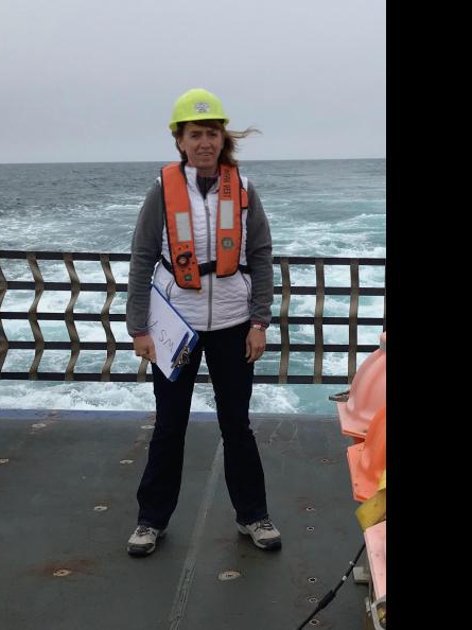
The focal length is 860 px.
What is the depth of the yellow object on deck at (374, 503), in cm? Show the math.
Edge pixels: (386, 471), (363, 532)
Actual span ≈ 15.3 cm
Span in the image = sqrt((386 - 363)^2 + (532 - 471)^2) = 65 px
Distance from the camera = focal length * actual span / span in the image = 860 * 15.3 / 65 = 202.4 cm
